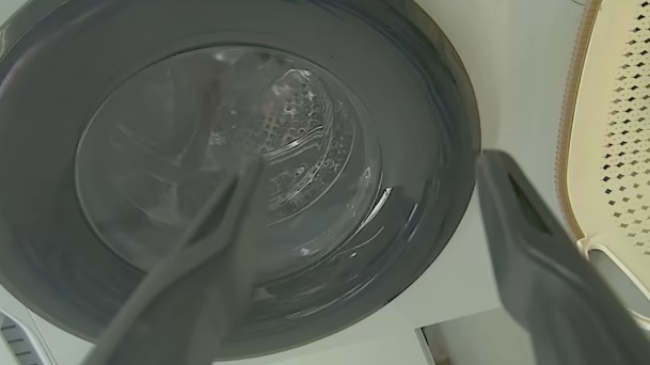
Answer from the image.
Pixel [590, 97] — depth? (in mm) About 474 mm.
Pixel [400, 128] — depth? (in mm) About 498 mm.
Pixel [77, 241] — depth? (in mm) About 530 mm.
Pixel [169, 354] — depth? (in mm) About 77 mm.
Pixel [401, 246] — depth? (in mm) About 585 mm.
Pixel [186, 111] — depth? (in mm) About 504 mm.
